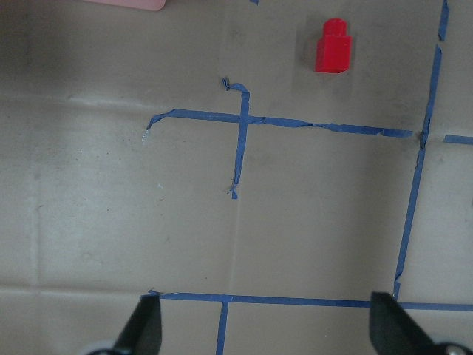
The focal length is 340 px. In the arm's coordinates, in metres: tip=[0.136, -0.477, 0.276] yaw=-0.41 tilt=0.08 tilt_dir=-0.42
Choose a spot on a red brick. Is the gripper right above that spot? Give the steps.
Red brick: pixel (334, 46)
Spot straight below the gripper: (229, 198)
Gap right in the image ≈ 0.121 m
Gap up in the image ≈ 0.177 m
Image right, in the arm's axes = (cos(yaw), sin(yaw)) = (cos(-0.41), sin(-0.41)) = (0.917, -0.399)
Image up, in the arm's axes = (-sin(yaw), cos(yaw)) = (0.399, 0.917)
Move = gap right × image right + gap up × image up = 0.121 × (0.917, -0.399) + 0.177 × (0.399, 0.917) = (0.182, 0.114) m
New position = tip + move = (0.136, -0.477) + (0.182, 0.114) = (0.318, -0.363) m
Distance to move = √(0.182² + 0.114²) = 0.215 m
Lined up (within 0.02 m)? 0.215 ≥ 0.02, so no
